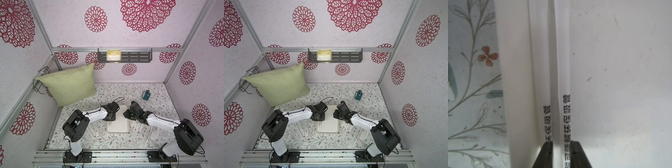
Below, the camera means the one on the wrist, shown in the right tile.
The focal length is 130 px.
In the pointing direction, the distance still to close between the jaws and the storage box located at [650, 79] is 27mm.
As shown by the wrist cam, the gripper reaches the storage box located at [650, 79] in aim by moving up.
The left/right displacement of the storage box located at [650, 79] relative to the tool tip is 66mm right.
